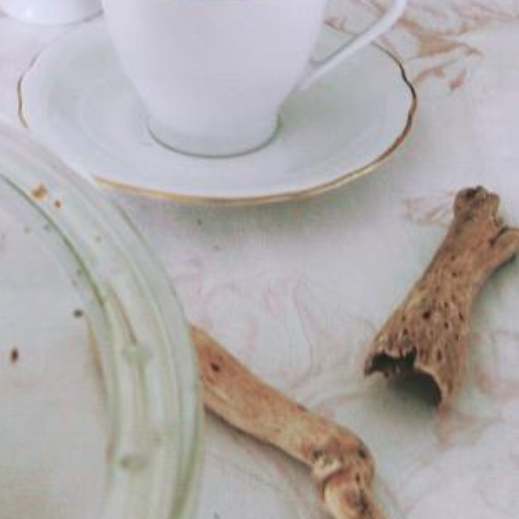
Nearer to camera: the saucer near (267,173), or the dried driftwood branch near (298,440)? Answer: dried driftwood branch
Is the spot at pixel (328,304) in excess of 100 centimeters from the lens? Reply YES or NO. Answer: NO
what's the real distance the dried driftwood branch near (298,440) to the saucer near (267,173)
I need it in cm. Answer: 13.2
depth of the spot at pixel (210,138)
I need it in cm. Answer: 86.2
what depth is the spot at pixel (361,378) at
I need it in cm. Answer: 76.8
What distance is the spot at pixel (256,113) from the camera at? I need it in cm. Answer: 85.9
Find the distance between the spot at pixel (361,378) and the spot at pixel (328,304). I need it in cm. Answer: 3.8
